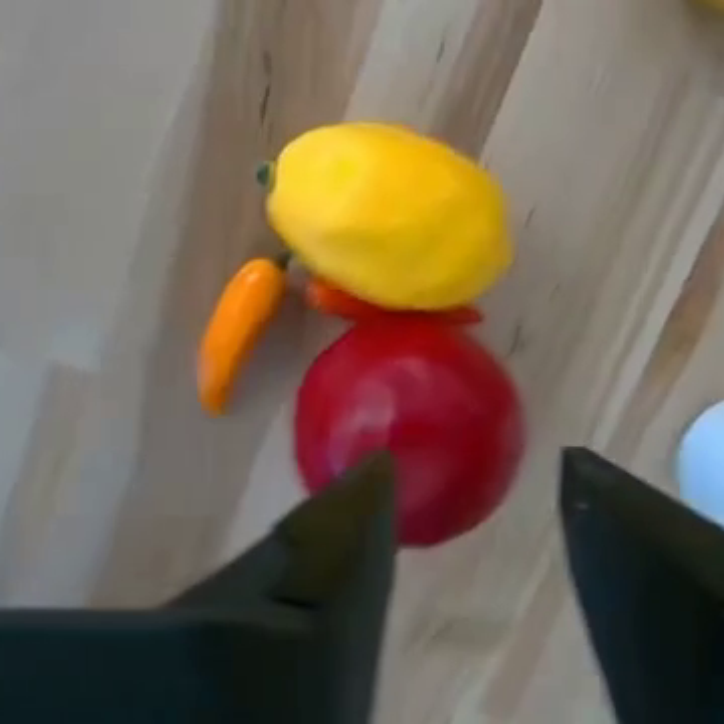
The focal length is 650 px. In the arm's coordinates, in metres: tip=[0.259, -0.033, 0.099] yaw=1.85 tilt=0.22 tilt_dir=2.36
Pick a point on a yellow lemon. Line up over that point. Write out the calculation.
Yellow lemon: at (387, 212)
Going straight down, the gripper lands at: (417, 381)
Gap right in the picture ≈ -0.006 m
Gap up in the picture ≈ 0.043 m
Picture right, in the arm's axes = (cos(yaw), sin(yaw)) = (cos(1.85), sin(1.85)) = (-0.276, 0.961)
Picture up, in the arm's axes = (-sin(yaw), cos(yaw)) = (-0.961, -0.276)
Move = gap right · picture right + gap up · picture up = -0.006 · (-0.276, 0.961) + 0.043 · (-0.961, -0.276) = (-0.040, -0.018) m
New position = tip + move = (0.259, -0.033) + (-0.040, -0.018) = (0.219, -0.051) m
Distance to move = √((-0.040)² + (-0.018)²) = 0.044 m
Lined up before moving (within 0.02 m)? 0.044 ≥ 0.02, so no
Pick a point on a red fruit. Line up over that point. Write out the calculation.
Red fruit: at (407, 431)
Going straight down, the gripper lands at: (417, 381)
Gap right in the picture ≈ -0.004 m
Gap up in the picture ≈ -0.012 m
Picture right, in the arm's axes = (cos(yaw), sin(yaw)) = (cos(1.85), sin(1.85)) = (-0.276, 0.961)
Picture up, in the arm's axes = (-sin(yaw), cos(yaw)) = (-0.961, -0.276)
Move = gap right · picture right + gap up · picture up = -0.004 · (-0.276, 0.961) + (-0.012) · (-0.961, -0.276) = (0.013, -0.001) m
New position = tip + move = (0.259, -0.033) + (0.013, -0.001) = (0.272, -0.034) m
Distance to move = √(0.013² + (-0.001)²) = 0.013 m
Lined up before moving (within 0.02 m)? 0.013 < 0.02, so yes
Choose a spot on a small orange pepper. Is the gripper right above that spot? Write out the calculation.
Small orange pepper: at (238, 332)
Going straight down, the gripper lands at: (417, 381)
Gap right in the picture ≈ -0.048 m
Gap up in the picture ≈ 0.008 m
Picture right, in the arm's axes = (cos(yaw), sin(yaw)) = (cos(1.85), sin(1.85)) = (-0.276, 0.961)
Picture up, in the arm's axes = (-sin(yaw), cos(yaw)) = (-0.961, -0.276)
Move = gap right · picture right + gap up · picture up = -0.048 · (-0.276, 0.961) + 0.008 · (-0.961, -0.276) = (0.006, -0.048) m
New position = tip + move = (0.259, -0.033) + (0.006, -0.048) = (0.265, -0.081) m
Distance to move = √(0.006² + (-0.048)²) = 0.048 m
Lined up (within 0.02 m)? 0.048 ≥ 0.02, so no
